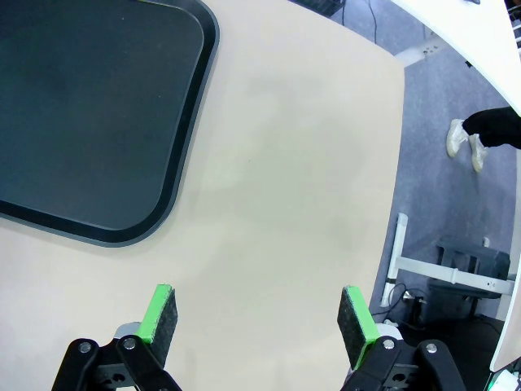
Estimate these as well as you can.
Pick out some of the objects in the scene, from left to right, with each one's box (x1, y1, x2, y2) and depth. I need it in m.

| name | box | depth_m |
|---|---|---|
| black plastic tray | [0, 0, 219, 247] | 0.240 |
| black chair | [429, 236, 510, 316] | 1.469 |
| white shoe | [446, 119, 469, 157] | 1.427 |
| white shoe | [469, 134, 488, 173] | 1.494 |

